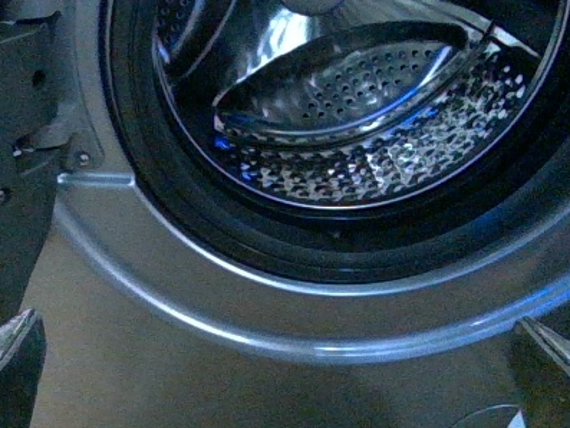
> Work out which of the open washing machine @ (231, 377) and pixel (552, 177) is closer to the camera. Answer in a sentence.
In this photo, of the open washing machine @ (231, 377) and pixel (552, 177), the one closer to the camera is pixel (552, 177).
> Work out which of pixel (547, 389) and pixel (471, 217) is closer to the camera. Answer in a sentence.
In this photo, of pixel (547, 389) and pixel (471, 217), the one closer to the camera is pixel (547, 389).
> Work out which of pixel (463, 226) and pixel (13, 12) is closer to the camera. Answer in a sentence.
In this photo, of pixel (463, 226) and pixel (13, 12), the one closer to the camera is pixel (13, 12).
